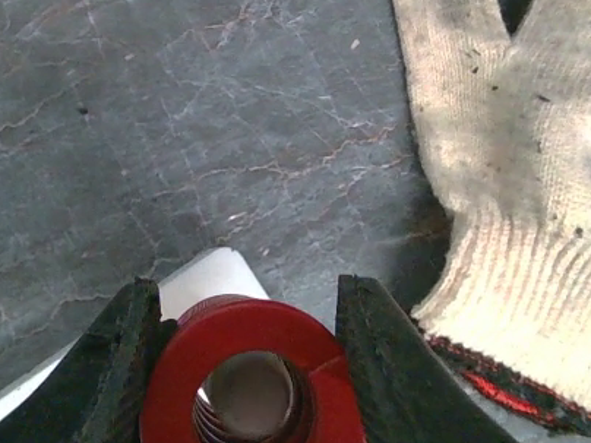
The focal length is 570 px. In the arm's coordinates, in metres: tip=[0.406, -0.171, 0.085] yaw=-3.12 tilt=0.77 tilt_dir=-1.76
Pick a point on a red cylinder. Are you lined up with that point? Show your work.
Red cylinder: pixel (176, 402)
Spot straight below the gripper: (261, 338)
Error right in the image ~ -0.014 m
Error up in the image ~ -0.008 m
Image right, in the arm's axes = (cos(yaw), sin(yaw)) = (cos(-3.12), sin(-3.12)) = (-1.000, -0.022)
Image up, in the arm's axes = (-sin(yaw), cos(yaw)) = (0.022, -1.000)
Move = error right * image right + error up * image up = -0.014 * (-1.000, -0.022) + (-0.008) * (0.022, -1.000) = (0.014, 0.008) m
New position = tip + move = (0.406, -0.171) + (0.014, 0.008) = (0.420, -0.163) m
Distance to move = sqrt(0.014**2 + 0.008**2) = 0.016 m
Lined up (within 0.02 m)? 0.016 < 0.02, so yes
